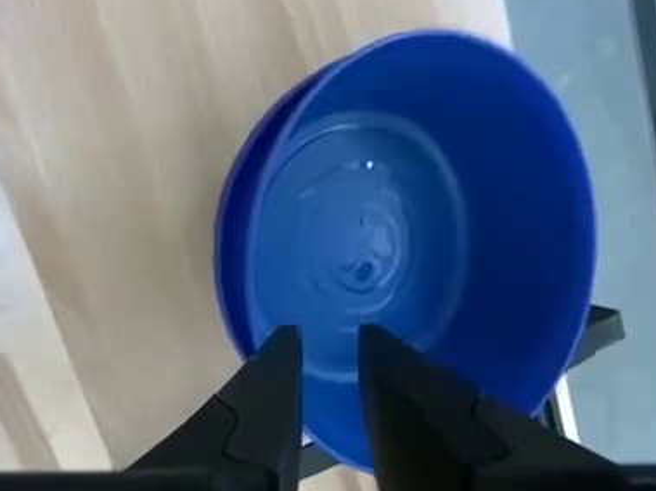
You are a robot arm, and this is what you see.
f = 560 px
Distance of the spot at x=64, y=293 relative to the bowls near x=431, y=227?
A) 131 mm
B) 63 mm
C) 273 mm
A
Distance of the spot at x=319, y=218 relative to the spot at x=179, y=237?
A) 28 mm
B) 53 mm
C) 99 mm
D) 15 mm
B
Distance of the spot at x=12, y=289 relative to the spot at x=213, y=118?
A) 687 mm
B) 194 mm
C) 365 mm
B
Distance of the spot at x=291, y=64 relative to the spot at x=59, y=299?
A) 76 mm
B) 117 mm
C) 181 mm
B
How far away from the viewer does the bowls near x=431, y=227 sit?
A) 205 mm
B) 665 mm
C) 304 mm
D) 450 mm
A
